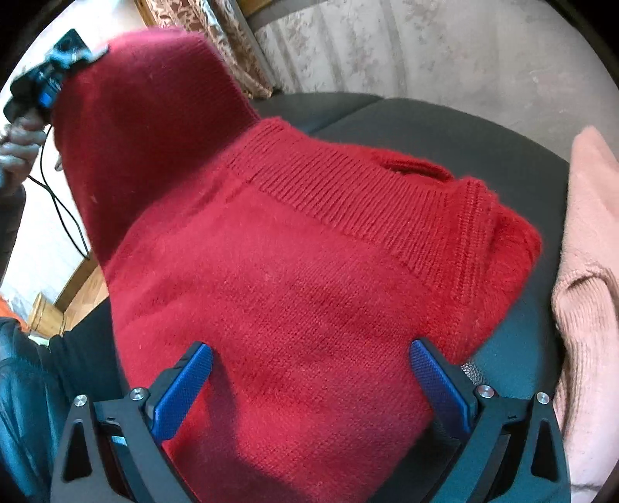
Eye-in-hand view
How far does the camera sit from the spot at (195, 360) (cm)?
8.6
How far does the camera sit from the spot at (261, 351) (cm)?
10.2
How far does the camera sit from the spot at (267, 357) (cm)?
10.0
How far does the camera sit from the spot at (296, 374) (cm)?
9.6
